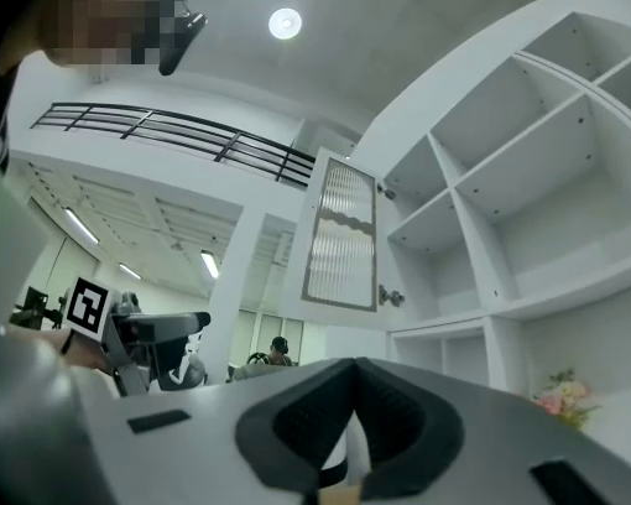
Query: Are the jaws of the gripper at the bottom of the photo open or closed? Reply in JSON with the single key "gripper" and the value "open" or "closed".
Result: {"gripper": "closed"}
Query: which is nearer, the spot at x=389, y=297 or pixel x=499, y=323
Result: Pixel x=499, y=323
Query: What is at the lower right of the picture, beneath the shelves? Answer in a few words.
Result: Pink and yellow flowers
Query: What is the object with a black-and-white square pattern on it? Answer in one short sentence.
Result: It is a fiducial marker, like an ArUco tag.
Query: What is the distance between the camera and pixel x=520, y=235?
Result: Around 34.1 cm
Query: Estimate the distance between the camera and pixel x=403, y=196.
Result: Around 77.5 cm
